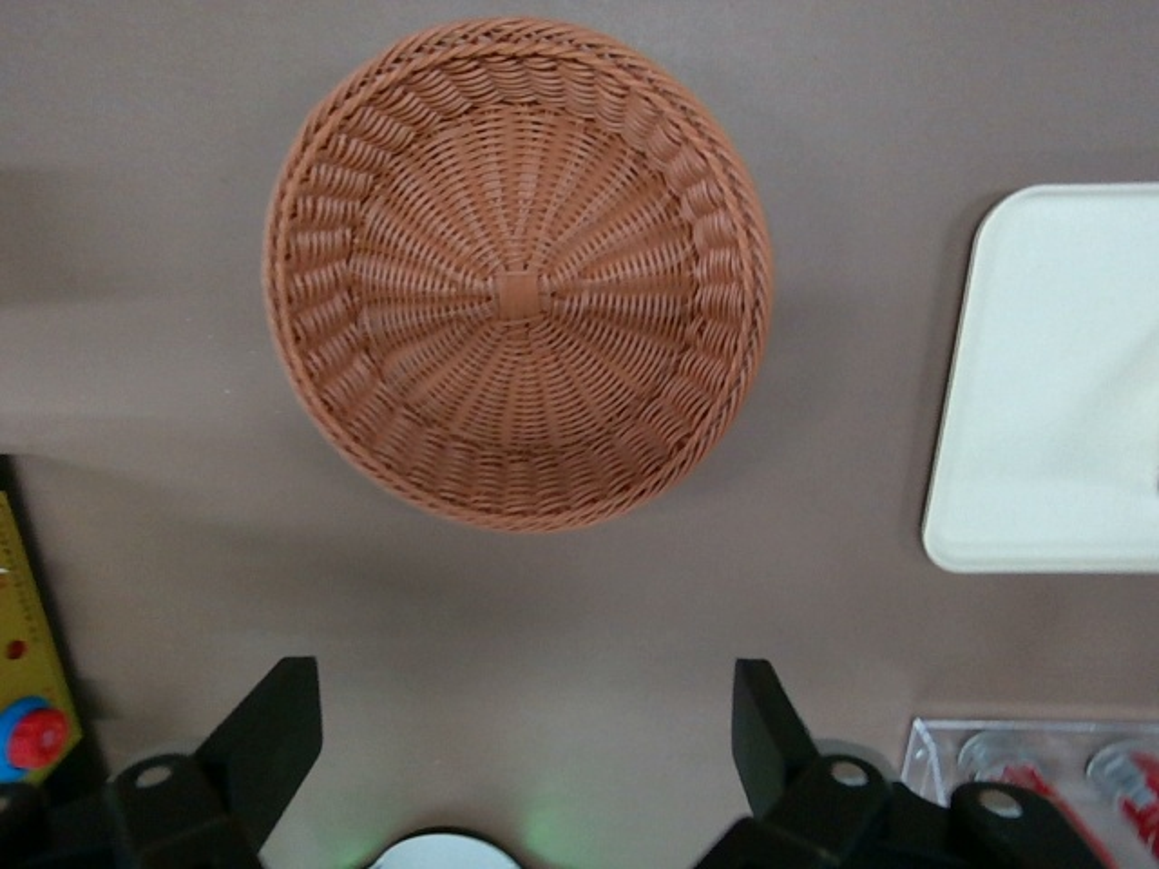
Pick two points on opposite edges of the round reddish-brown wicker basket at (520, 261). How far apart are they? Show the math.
Real span ≈ 28.6 cm
Edges: (265, 274), (770, 274)
Span in pixels = 770 - 265 = 505 px
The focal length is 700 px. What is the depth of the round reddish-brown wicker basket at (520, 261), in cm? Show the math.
Depth = focal length · real span / span in pixels = 700 · 28.6 / 505 = 39.6 cm
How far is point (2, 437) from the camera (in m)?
0.51
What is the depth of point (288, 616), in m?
0.56
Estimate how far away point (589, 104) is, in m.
0.39
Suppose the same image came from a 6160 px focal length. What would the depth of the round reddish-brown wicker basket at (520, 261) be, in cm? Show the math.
Depth = focal length · real span / span in pixels = 6160 · 28.6 / 505 = 348.9 cm
